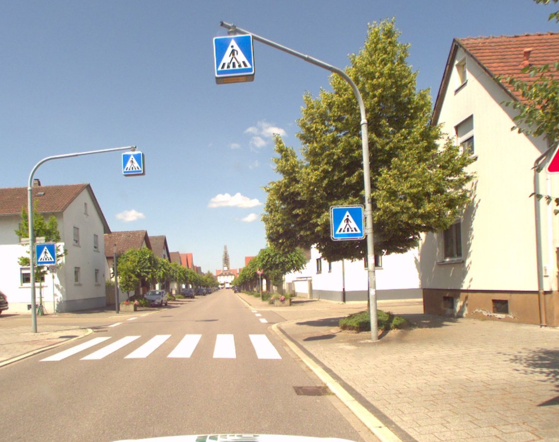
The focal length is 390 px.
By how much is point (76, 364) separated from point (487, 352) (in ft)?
26.5

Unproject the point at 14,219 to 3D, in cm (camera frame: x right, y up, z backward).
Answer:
(-1765, 22, -2402)

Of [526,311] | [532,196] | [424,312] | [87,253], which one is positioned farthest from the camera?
[87,253]

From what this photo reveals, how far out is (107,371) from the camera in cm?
663

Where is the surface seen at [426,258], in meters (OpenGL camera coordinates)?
(5.30, -1.48, -15.40)

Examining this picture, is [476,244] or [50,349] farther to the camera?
[476,244]

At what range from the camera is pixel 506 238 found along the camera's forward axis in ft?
37.3

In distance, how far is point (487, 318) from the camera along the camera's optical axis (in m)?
12.0

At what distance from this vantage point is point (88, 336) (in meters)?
12.3

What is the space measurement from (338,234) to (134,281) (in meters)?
20.8

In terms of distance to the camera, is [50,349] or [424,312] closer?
[50,349]

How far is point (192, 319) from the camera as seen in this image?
17726 millimetres

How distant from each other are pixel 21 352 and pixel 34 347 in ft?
3.57

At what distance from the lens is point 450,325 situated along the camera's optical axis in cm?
1154

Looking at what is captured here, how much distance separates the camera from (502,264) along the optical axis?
1142 cm

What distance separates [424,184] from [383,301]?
55.4 ft

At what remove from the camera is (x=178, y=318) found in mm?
18529

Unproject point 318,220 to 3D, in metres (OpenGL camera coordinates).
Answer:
(0.99, -0.03, -11.34)

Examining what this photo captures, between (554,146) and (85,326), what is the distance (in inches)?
654

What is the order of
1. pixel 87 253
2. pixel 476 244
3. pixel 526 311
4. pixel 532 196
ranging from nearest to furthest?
pixel 532 196 < pixel 526 311 < pixel 476 244 < pixel 87 253

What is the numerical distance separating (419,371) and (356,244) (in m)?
6.12

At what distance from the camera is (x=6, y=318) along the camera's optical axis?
20.2m

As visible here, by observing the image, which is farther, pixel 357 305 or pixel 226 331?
pixel 357 305
